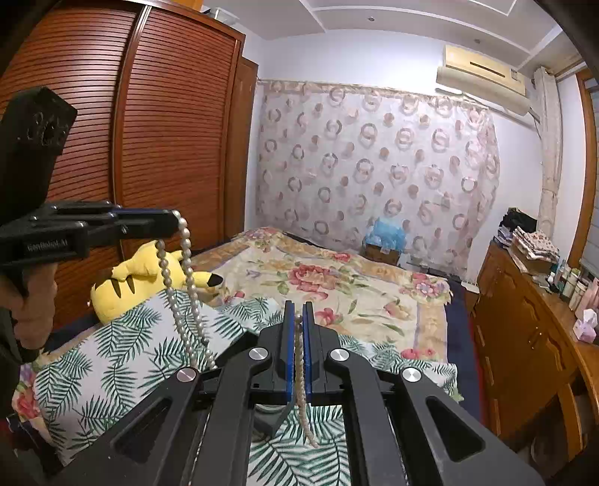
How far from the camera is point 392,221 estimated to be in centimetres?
193.4

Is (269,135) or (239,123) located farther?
(269,135)

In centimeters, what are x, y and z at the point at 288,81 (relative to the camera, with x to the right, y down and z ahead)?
(-9.9, -170.1, 183.4)

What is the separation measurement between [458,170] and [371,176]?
2.596ft

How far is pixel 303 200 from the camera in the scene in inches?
86.97

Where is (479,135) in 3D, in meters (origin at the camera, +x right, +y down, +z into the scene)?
(1.516, -0.978, 1.294)

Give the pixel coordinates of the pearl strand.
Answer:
[190,282]

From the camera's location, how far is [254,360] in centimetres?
7.4

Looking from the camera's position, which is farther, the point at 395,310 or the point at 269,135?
the point at 269,135

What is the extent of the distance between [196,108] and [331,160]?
4.299ft

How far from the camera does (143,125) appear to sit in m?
0.73

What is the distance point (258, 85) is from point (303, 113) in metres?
0.66

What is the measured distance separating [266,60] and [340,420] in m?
2.82

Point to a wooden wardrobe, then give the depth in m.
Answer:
(131, 150), 0.730 m

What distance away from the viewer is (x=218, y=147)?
1223 mm

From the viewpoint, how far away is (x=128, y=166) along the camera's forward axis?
2.457 feet

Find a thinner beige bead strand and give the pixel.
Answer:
(301, 389)

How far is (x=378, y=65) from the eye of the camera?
147.0 cm

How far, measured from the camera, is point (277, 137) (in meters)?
2.09

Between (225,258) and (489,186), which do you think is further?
(489,186)
